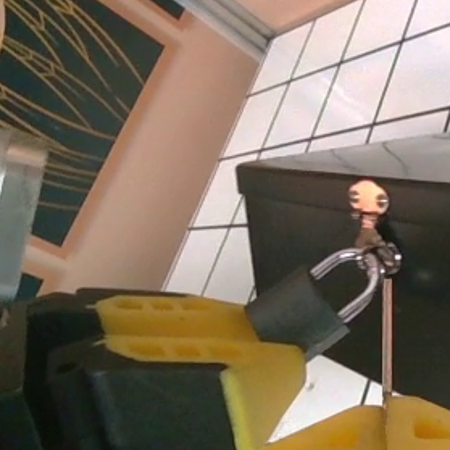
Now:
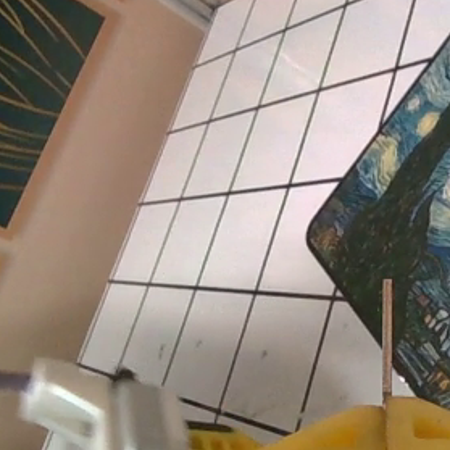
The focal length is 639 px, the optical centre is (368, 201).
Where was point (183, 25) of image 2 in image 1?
[238, 54]
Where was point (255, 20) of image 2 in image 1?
[310, 52]
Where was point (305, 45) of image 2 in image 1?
[360, 80]
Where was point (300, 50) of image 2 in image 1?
[355, 84]
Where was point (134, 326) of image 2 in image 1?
hidden
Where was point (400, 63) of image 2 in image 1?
out of view
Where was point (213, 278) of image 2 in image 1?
hidden
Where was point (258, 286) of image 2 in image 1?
hidden
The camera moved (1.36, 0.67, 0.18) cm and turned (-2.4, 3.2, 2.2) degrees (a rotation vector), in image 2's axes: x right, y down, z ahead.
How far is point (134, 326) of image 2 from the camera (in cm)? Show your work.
Same point in image 1: hidden, so can't triangulate
Estimated depth ≈ 67.0 cm
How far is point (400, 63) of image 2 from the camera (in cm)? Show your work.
Same point in image 1: out of view, so can't triangulate
Estimated depth ≈ 53.5 cm
